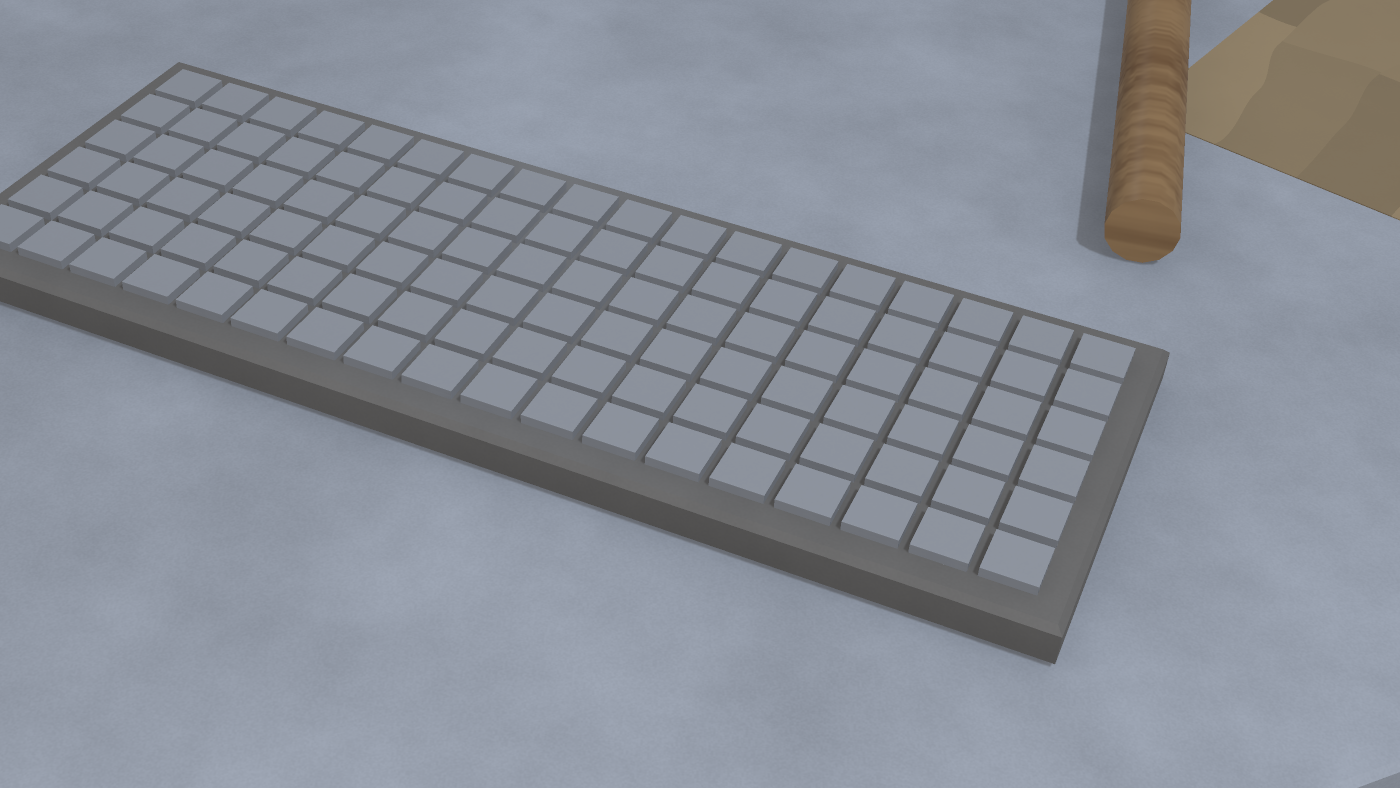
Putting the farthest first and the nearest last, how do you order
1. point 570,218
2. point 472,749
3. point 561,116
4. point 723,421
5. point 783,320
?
point 561,116, point 570,218, point 783,320, point 723,421, point 472,749

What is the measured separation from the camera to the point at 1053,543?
48.6 centimetres

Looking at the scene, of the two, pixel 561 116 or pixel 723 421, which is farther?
pixel 561 116

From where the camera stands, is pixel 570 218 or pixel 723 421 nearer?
pixel 723 421

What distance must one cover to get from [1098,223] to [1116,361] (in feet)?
0.33

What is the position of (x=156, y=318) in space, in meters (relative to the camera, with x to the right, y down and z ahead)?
(-0.159, -0.022, 0.539)

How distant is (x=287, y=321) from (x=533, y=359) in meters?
0.07

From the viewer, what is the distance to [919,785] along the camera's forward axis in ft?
1.45

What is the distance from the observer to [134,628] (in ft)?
1.53

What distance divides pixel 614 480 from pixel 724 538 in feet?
0.11

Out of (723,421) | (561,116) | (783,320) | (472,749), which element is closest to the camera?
(472,749)

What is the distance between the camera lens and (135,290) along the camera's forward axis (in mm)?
547

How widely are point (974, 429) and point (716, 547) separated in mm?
82

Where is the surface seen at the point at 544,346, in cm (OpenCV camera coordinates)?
(-4.5, -1.4, 53.5)

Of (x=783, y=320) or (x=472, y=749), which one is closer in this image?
(x=472, y=749)

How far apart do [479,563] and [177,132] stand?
21.3 cm

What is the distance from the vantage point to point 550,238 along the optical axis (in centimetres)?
57.7

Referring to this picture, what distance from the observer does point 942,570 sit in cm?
47.8

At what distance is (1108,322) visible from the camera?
589mm

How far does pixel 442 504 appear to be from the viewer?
1.662ft

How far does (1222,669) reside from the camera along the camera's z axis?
0.48 m

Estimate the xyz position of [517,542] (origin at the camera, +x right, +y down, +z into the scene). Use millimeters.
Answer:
(-49, 40, 497)

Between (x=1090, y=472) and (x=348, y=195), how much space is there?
0.25 meters
